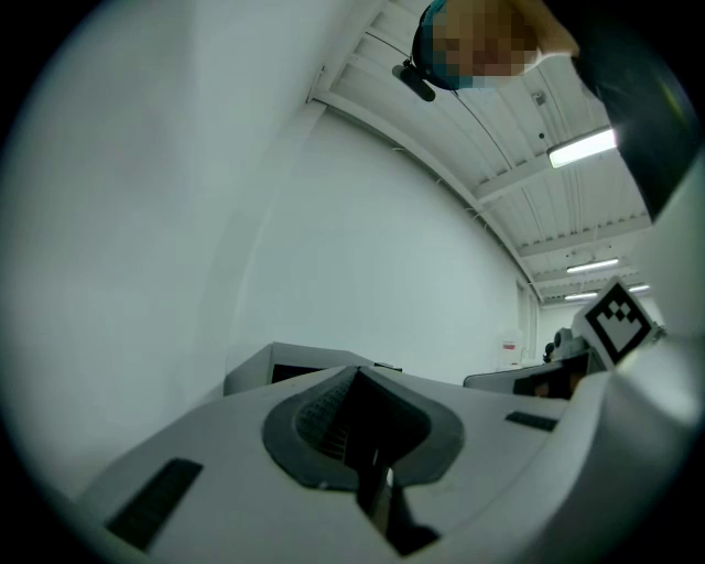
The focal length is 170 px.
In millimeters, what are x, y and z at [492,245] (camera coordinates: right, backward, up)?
(2057, -1988, 539)

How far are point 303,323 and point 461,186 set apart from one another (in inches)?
81.20

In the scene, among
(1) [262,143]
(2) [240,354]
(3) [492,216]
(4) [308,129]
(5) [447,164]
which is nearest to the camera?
(2) [240,354]

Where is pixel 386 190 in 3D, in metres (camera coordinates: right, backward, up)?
(0.249, -1.136, 0.686)

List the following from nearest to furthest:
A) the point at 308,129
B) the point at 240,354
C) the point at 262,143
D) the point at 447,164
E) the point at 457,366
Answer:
the point at 240,354 < the point at 262,143 < the point at 308,129 < the point at 457,366 < the point at 447,164

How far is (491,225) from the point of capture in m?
1.888

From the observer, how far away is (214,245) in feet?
1.785

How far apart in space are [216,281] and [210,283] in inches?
0.92

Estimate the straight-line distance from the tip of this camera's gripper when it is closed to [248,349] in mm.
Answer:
674

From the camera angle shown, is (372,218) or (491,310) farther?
(491,310)

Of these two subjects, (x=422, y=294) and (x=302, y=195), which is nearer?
(x=302, y=195)

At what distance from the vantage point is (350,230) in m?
0.932

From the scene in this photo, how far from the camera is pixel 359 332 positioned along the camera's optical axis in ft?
2.782

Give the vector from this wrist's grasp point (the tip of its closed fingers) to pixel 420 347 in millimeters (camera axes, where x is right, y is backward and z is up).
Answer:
(446, -922, -391)

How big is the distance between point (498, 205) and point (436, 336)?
2.048 meters

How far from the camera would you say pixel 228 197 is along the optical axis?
22.62 inches

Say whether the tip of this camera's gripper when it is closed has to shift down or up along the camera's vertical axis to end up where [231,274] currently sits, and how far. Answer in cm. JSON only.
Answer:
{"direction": "up", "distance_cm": 8.1}

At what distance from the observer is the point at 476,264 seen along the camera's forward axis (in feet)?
5.268

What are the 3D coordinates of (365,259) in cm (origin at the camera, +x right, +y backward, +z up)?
(7.1, -94.1, 12.8)

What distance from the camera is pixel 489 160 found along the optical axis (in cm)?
123.7

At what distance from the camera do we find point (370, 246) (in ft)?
3.205

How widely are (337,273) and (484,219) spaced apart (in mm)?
2313

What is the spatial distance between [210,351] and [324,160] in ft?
3.931

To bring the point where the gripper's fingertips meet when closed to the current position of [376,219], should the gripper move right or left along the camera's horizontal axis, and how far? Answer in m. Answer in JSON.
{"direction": "right", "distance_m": 0.144}

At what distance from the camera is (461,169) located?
1.461m

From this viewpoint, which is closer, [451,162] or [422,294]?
[422,294]

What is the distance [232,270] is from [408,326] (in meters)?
0.993
